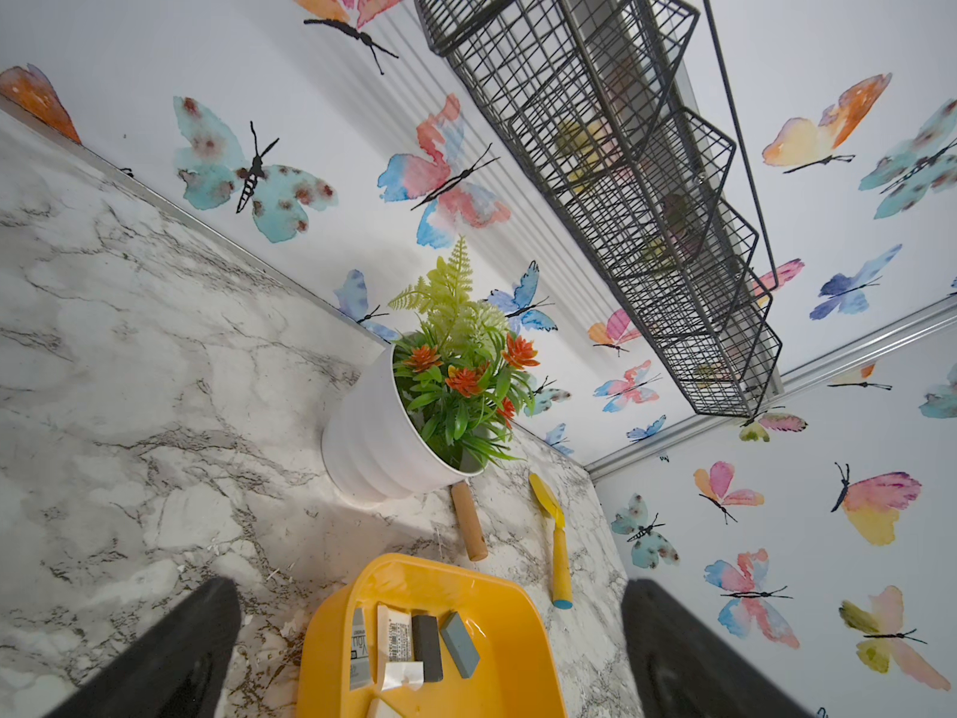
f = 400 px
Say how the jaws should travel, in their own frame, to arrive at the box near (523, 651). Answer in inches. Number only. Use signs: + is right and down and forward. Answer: [3.5, 11.8, 6.2]
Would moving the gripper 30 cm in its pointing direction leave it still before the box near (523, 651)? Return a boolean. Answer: False
